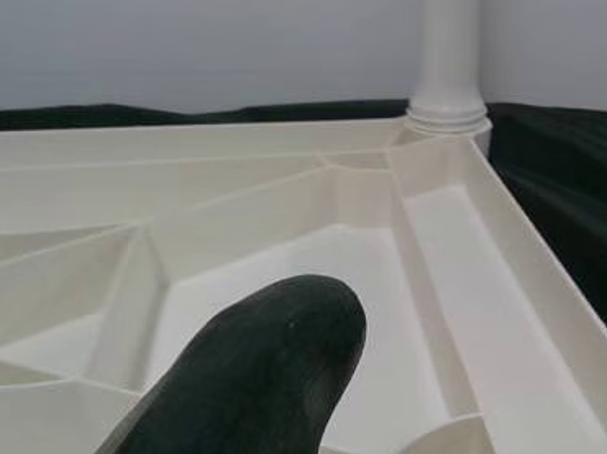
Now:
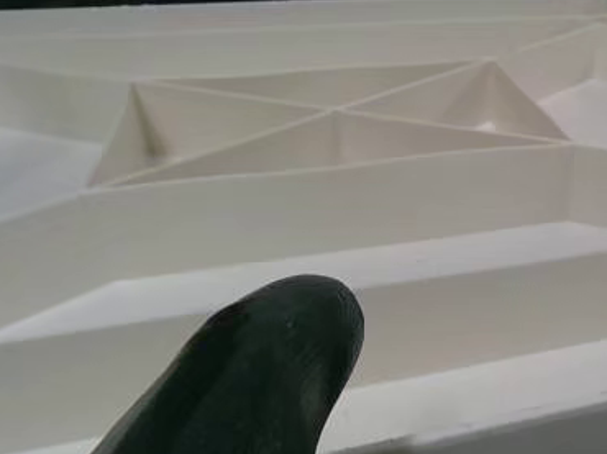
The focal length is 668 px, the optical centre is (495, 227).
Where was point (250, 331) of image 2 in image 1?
on the gripper
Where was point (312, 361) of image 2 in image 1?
on the gripper
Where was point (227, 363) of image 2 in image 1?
on the gripper
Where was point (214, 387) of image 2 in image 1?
on the gripper
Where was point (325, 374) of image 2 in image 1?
on the gripper
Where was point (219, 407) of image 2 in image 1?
on the gripper
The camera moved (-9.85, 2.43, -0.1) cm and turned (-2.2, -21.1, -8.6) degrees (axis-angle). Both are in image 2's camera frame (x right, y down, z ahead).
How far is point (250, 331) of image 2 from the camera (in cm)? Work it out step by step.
In image 1: it moves with the camera, so can't triangulate
Depth: about 7.5 cm
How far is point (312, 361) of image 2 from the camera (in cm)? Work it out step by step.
In image 1: it moves with the camera, so can't triangulate
Depth: about 7.8 cm
